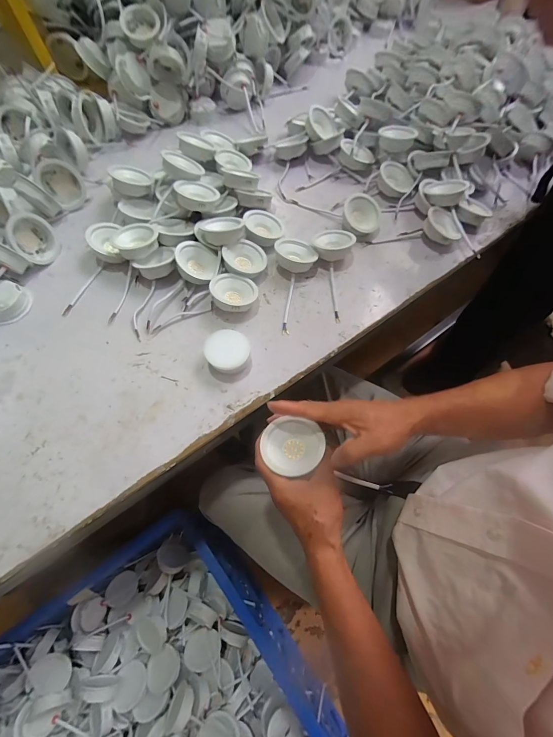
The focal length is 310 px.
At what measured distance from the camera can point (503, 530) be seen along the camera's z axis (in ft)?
0.796

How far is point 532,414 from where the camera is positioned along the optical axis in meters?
0.323

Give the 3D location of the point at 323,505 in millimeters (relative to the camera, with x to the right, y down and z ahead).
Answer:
(49, 143, 310)

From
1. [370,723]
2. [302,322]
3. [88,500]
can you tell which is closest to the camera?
[370,723]

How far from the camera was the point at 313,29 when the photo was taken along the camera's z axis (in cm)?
76.3

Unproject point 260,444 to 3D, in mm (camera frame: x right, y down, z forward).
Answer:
(-19, 89, 353)

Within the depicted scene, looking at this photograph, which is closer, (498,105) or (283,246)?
(283,246)

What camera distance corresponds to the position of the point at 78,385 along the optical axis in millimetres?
437

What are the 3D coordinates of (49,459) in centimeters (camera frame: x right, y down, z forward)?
(-28.8, 11.7, 39.2)

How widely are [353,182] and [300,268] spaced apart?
0.274 metres

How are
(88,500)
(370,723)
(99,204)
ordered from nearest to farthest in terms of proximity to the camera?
(370,723), (88,500), (99,204)

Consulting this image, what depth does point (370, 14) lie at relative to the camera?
92.4 centimetres

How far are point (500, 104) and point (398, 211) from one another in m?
0.354

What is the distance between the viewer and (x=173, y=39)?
2.126 ft

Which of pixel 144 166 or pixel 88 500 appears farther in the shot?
pixel 144 166

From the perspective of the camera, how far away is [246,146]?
63.3 cm

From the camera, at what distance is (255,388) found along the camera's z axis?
0.437m

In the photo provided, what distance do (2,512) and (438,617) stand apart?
490mm

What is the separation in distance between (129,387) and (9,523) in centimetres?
20.4

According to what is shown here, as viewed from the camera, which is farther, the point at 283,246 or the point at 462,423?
the point at 283,246

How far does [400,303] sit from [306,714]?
751 millimetres

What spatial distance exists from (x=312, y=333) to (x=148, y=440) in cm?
27.7

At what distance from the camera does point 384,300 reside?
506mm
